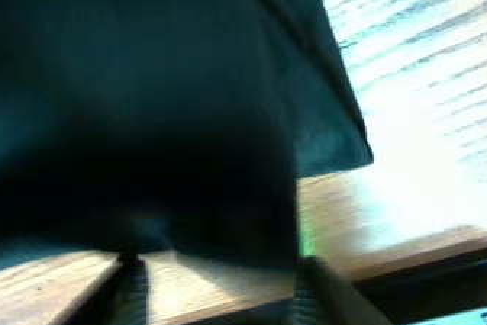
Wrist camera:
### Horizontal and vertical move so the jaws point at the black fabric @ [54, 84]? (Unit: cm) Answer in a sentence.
Correction is 3.6 cm to the left and 3.2 cm up.

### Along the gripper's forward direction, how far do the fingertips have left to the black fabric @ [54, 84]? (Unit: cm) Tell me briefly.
2.4 cm more.

